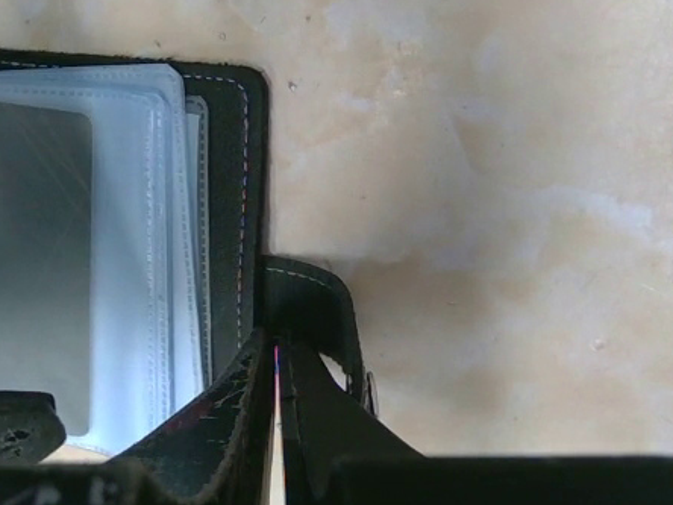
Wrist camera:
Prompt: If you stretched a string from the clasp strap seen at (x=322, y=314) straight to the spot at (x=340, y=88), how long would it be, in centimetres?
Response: Roughly 4.9 centimetres

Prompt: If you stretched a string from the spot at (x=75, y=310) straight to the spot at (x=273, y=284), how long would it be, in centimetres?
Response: Roughly 5.0 centimetres

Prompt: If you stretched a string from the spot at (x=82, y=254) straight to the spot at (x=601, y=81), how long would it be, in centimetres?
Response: Roughly 11.4 centimetres

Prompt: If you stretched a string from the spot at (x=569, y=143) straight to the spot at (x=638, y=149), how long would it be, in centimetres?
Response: Roughly 1.2 centimetres

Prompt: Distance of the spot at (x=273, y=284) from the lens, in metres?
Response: Roughly 0.146 metres

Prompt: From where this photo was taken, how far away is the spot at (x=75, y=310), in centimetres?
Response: Roughly 15.5 centimetres

